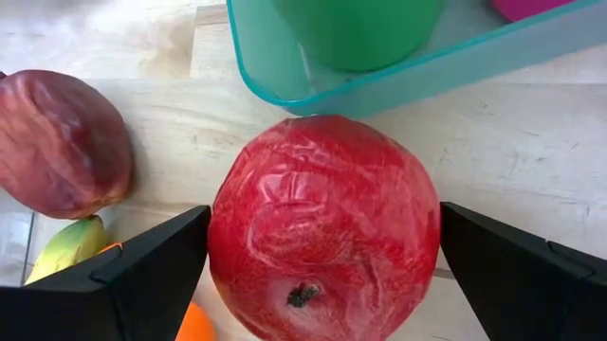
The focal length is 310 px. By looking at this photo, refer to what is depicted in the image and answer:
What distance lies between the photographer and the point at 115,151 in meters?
0.167

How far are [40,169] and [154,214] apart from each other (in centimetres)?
5.9

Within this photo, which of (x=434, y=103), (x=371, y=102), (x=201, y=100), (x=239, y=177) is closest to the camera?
(x=239, y=177)

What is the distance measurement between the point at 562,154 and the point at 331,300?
0.118 meters

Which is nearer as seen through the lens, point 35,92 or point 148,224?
point 35,92

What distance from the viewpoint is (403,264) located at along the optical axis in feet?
0.249

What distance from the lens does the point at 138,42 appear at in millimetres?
192

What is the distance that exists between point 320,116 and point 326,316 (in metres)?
0.058

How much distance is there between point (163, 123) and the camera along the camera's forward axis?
0.184m

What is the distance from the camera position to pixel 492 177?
0.132 metres

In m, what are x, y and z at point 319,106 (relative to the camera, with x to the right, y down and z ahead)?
(0.006, -0.021, 0.100)

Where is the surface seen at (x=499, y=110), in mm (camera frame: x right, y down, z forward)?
(86, -26, 132)

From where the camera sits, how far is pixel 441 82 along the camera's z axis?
12.0cm

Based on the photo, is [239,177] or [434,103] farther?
[434,103]

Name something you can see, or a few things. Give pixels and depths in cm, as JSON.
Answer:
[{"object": "red apple", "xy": [322, 227], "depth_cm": 7.3}, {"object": "teal bottle tray", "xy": [398, 70], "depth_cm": 8.1}]

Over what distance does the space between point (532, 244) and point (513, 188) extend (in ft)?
0.225

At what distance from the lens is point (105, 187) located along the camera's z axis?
15.8 cm

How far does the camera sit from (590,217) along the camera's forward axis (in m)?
0.122
